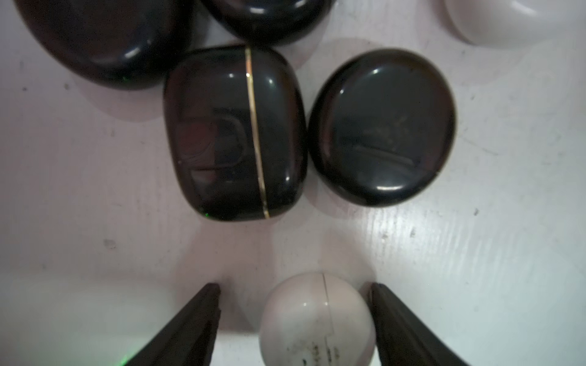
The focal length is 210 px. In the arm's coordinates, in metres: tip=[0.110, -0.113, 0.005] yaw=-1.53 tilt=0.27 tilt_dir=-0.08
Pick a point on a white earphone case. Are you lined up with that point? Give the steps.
White earphone case: at (316, 316)
Going straight down, the gripper lands at: (294, 295)
Offset right in the picture ~ 0.008 m
Offset up in the picture ~ 0.005 m (measured parallel to the ground, though from here the point appears below the landing spot)
Picture right, in the arm's axes = (cos(yaw), sin(yaw)) = (cos(-1.53), sin(-1.53)) = (0.041, -0.999)
Picture up, in the arm's axes = (-sin(yaw), cos(yaw)) = (0.999, 0.041)
Move = offset right * picture right + offset up * picture up = 0.008 * (0.041, -0.999) + 0.005 * (0.999, 0.041) = (0.005, -0.008) m
New position = tip + move = (0.110, -0.113) + (0.005, -0.008) = (0.115, -0.121) m
Length of the move = sqrt(0.005**2 + (-0.008)**2) = 0.009 m
Lined up (within 0.02 m)? 0.009 < 0.02, so yes
